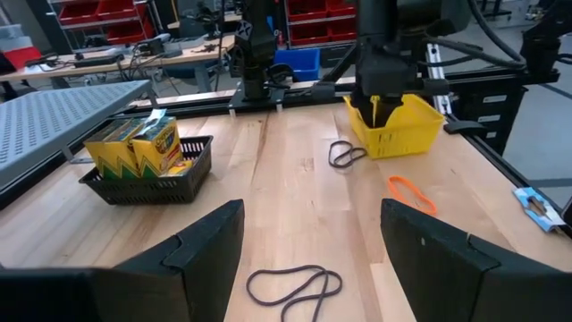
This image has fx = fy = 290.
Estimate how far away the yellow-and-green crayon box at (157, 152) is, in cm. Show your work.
True size: about 7.1 cm
Opposite edges: (151, 120), (162, 173)
Size in the image = sqrt((162 - 151)^2 + (173 - 120)^2) = 54 px
Distance = focal length * true size / size in the image = 290 * 7.1 / 54 = 38.1 cm
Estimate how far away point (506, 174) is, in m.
0.368
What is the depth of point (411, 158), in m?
0.423
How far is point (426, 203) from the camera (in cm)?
34.0
